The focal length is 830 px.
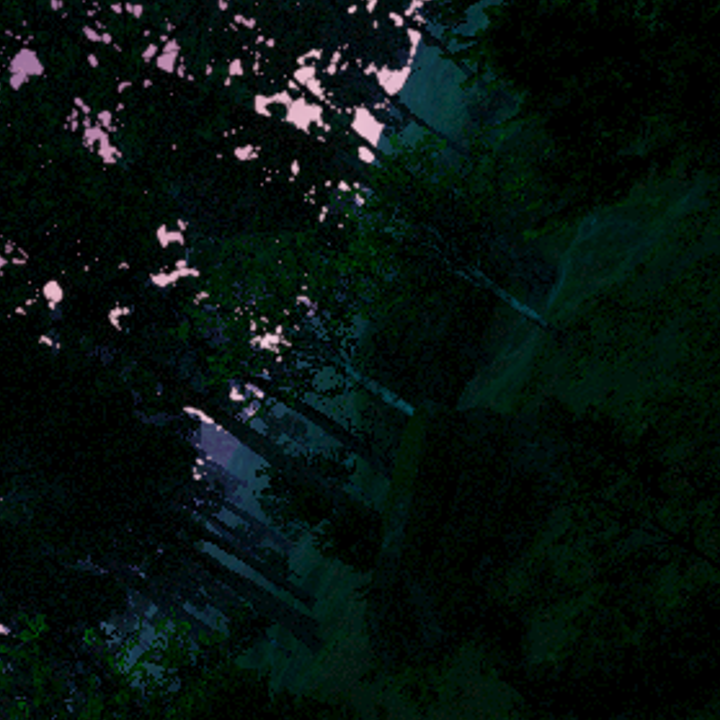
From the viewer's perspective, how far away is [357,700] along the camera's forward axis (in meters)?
30.8

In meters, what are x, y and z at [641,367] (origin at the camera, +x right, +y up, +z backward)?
(8.47, -0.51, -27.94)

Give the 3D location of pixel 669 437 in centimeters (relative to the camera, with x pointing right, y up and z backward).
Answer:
(805, -230, -2390)

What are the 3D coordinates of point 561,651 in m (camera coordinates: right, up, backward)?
(4.48, -6.75, -19.18)

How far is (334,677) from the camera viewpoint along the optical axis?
3469cm

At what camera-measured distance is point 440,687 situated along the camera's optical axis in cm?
2479

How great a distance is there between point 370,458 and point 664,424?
95.1ft

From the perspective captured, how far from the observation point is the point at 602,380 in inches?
1153

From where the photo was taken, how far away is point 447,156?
8468 cm

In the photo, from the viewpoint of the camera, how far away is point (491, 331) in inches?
2338

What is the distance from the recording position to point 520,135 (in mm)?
60204

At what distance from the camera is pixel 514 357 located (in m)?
50.1

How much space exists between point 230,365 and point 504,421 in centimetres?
2020

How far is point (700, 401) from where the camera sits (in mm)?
23671

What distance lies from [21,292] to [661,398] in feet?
112
